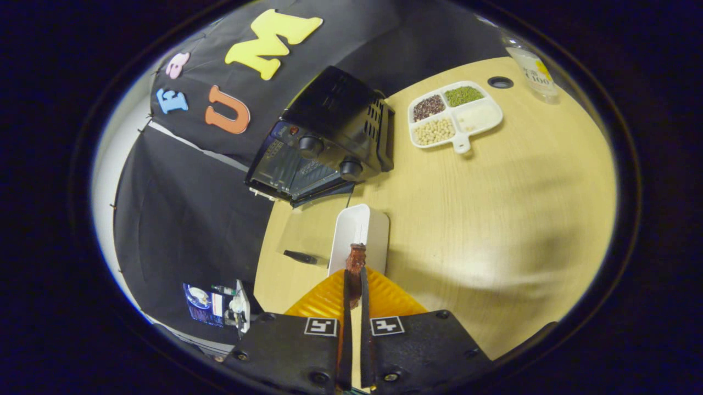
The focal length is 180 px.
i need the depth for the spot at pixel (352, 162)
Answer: I'd estimate 0.25 meters.
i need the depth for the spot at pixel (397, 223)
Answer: I'd estimate 0.25 meters.
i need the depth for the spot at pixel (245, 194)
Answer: I'd estimate 1.09 meters.
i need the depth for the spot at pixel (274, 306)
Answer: I'd estimate 0.43 meters.
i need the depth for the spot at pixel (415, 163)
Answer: I'd estimate 0.27 meters.
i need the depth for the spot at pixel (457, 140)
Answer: I'd estimate 0.20 meters.
